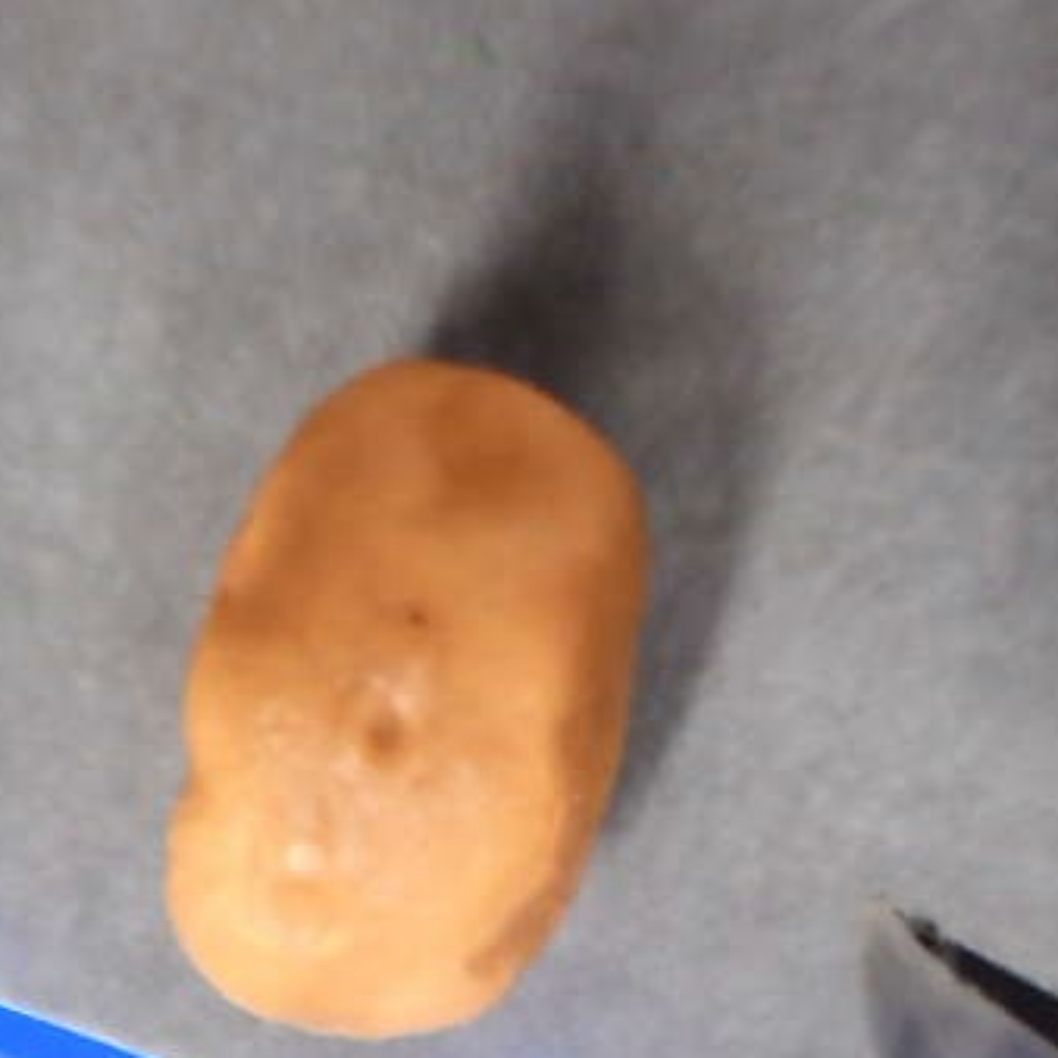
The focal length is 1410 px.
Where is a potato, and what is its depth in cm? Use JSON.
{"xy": [411, 705], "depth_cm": 15.9}
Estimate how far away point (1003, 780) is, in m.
0.208
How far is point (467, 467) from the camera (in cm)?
17.1
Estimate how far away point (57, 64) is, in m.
0.215
